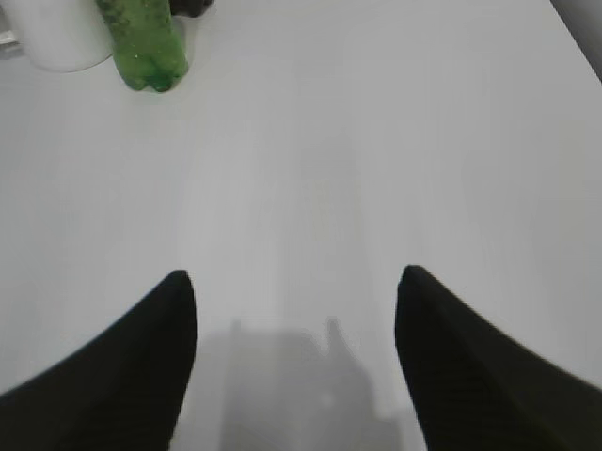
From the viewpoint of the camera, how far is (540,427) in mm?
61

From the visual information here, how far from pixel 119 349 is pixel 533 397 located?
0.222 ft

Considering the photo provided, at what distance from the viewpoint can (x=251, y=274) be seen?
29.1cm

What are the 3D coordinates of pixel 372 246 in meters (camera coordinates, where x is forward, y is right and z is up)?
(0.304, 0.045, -0.025)

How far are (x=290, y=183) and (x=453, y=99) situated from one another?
164 millimetres

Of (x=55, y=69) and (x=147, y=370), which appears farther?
(x=55, y=69)

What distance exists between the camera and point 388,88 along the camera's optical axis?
39.7cm

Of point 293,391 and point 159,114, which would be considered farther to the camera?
point 159,114

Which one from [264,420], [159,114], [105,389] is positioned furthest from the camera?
[159,114]

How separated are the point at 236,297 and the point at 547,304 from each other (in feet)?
0.619

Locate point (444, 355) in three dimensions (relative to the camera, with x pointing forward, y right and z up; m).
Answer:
(0.091, 0.028, -0.029)

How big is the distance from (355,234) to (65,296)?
184 millimetres

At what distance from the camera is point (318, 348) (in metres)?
0.264

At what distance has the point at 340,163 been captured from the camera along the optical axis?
34.6 cm

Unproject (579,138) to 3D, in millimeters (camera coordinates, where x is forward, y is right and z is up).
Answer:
(363, 216, 55)

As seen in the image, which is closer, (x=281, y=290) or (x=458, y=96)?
(x=281, y=290)

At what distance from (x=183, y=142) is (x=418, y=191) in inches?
7.16

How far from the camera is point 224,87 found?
0.402 meters

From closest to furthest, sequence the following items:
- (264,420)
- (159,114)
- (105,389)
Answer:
(105,389) → (264,420) → (159,114)

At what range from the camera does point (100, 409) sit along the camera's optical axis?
0.069 metres

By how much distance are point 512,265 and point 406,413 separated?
0.119m

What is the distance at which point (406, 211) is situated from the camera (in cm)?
32.0

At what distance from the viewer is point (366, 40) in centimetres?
43.8
